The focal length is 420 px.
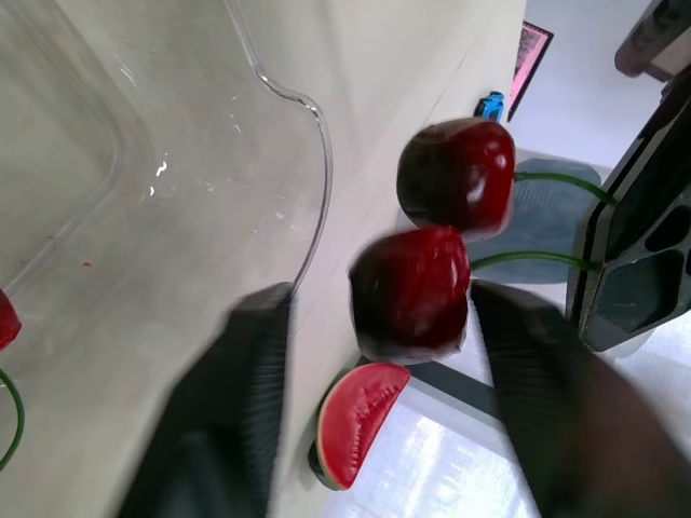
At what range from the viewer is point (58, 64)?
127mm

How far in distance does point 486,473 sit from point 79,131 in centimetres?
78.3

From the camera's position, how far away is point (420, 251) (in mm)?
82

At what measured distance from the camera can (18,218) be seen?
131 mm

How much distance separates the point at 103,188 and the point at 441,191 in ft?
0.402

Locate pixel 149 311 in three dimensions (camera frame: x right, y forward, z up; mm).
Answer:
(-87, 186, -23)

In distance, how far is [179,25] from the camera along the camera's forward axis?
158 millimetres

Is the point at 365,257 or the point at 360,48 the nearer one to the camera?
the point at 365,257

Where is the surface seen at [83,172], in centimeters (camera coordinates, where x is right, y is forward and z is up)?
(-9.0, 14.4, 3.0)

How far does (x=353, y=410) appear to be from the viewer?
1.455 ft

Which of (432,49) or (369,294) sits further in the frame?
(432,49)

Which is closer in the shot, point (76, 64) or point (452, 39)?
point (76, 64)

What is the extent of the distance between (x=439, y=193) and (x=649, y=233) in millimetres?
45

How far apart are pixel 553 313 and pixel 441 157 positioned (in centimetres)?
4.0

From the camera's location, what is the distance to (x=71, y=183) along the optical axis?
0.465 feet

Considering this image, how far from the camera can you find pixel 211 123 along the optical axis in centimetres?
18.5

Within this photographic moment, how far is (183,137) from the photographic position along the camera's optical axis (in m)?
0.175

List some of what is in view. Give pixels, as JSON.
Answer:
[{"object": "thin green stem", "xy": [542, 256]}]
